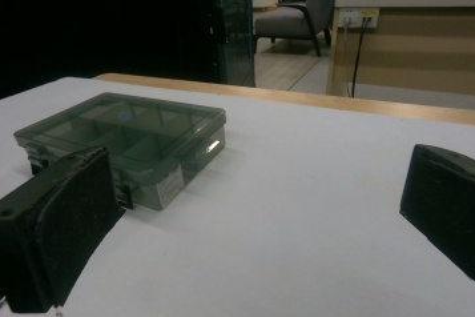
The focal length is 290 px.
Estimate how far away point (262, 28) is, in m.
3.338
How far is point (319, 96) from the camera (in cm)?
51.9
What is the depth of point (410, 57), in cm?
132.7
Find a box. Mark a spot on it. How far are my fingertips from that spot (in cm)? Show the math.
Where the fingertips would meet: pixel (260, 176), depth ≈ 11.2 cm
Box: pixel (160, 136), depth ≈ 30.1 cm
Ahead = object depth − fingertip depth = 30.1 − 11.2 = 18.9 cm
Right of the fingertips ≈ -8.9 cm
Down from the fingertips ≈ -3.1 cm
Straight-line distance = √(ahead² + right² + down²) = √(18.9² + (-8.9)² + (-3.1)²) = 21.1 cm
